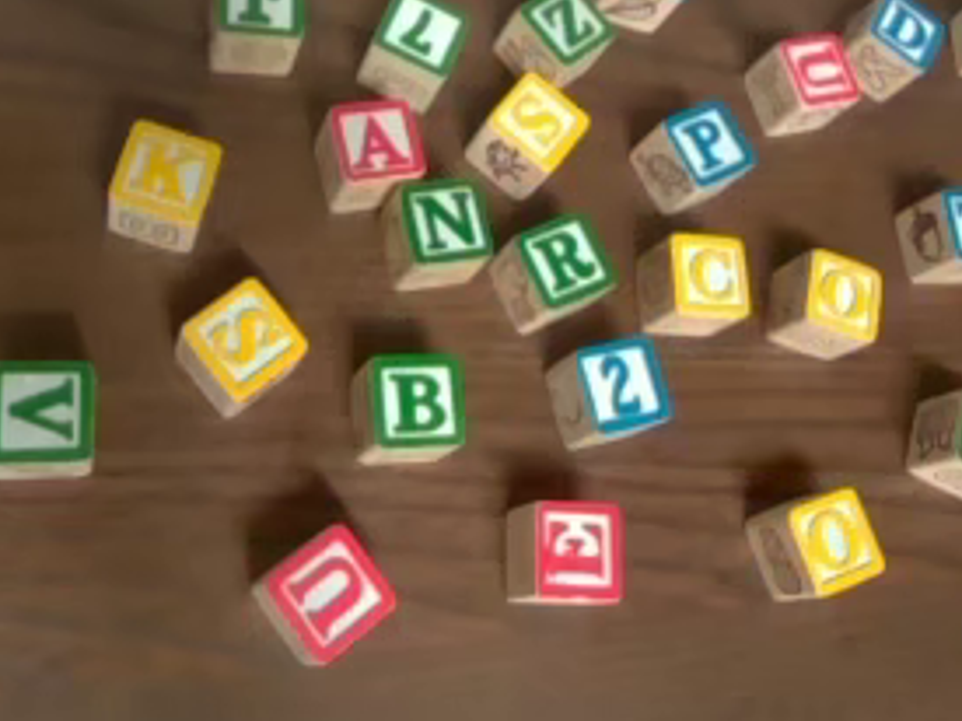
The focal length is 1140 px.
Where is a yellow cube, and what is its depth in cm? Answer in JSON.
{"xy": [243, 344], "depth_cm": 35.8}
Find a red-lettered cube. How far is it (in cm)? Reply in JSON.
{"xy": [327, 593], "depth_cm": 33.7}
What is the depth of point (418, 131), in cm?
40.2
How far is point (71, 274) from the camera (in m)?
0.381
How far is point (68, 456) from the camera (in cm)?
33.2
